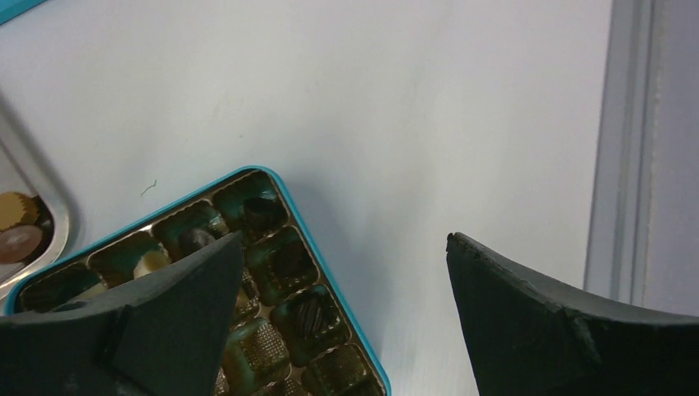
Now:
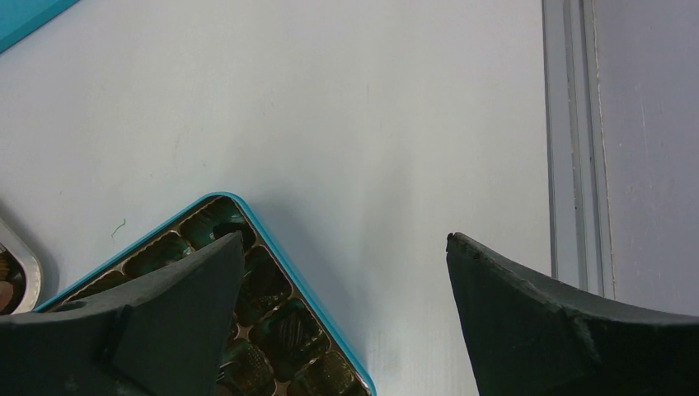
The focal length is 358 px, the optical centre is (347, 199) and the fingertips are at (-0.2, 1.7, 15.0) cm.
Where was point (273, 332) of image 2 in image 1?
[291, 314]
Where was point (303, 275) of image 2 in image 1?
[328, 261]
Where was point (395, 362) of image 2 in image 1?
[410, 361]
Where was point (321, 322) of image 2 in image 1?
[344, 311]
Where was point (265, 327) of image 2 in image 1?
[283, 309]
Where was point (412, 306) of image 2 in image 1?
[433, 307]
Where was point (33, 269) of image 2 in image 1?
[62, 218]
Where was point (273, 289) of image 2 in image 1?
[296, 272]
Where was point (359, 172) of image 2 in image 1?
[393, 161]
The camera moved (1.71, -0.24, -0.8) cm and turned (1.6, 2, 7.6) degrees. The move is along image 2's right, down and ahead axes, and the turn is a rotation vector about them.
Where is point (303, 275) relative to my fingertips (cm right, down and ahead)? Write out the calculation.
Match in image 1: (328, 261)
Lens distortion: small
Corrected for the turn = (328, 261) rotated by (-1.6, -2, -7.6) degrees = (324, 274)
Parallax in x = 324 − 303 = 21 px
Pixels from centre = 324 − 347 = -23 px
Depth = (focal length × move right − pixels from centre × move ahead) ÷ parallax = (358 × 1.71 − (-23) × (-0.8)) ÷ 21 = (612.18 − 18.4) ÷ 21 = 593.78 ÷ 21 = 28.3 cm
Right of the camera = (x − centre x) × depth ÷ focal length = (303 − 347) × 28.3 ÷ 358 = -3.5 cm
Down from the camera = (y − centre y) × depth ÷ focal length = (275 − 199) × 28.3 ÷ 358 = 6.0 cm
From the fingertips = (right, down, depth) − fingertips = (-3.5, 6.0, 28.3) − (-0.2, 1.7, 15.0) = (-3.3, 4.3, 13.3) cm
Would the fingertips close on that exact spot? no
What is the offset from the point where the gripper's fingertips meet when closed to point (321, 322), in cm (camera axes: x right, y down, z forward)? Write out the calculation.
Match in image 1: (344, 311)
Lens distortion: small
Corrected for the turn = (344, 311) rotated by (-1.6, -2, -7.6) degrees = (347, 322)
Parallax in x = 347 − 321 = 26 px
Pixels from centre = 347 − 347 = 0 px
Depth = (focal length × move right − pixels from centre × move ahead) ÷ parallax = (358 × 1.71 − 0 × (-0.8)) ÷ 26 = (612.18 − 0) ÷ 26 = 612.18 ÷ 26 = 23.5 cm
Right of the camera = (x − centre x) × depth ÷ focal length = (321 − 347) × 23.5 ÷ 358 = -1.7 cm
Down from the camera = (y − centre y) × depth ÷ focal length = (322 − 199) × 23.5 ÷ 358 = 8.1 cm
From the fingertips = (right, down, depth) − fingertips = (-1.7, 8.1, 23.5) − (-0.2, 1.7, 15.0) = (-1.5, 6.4, 8.5) cm
Would the fingertips close on that exact spot? no
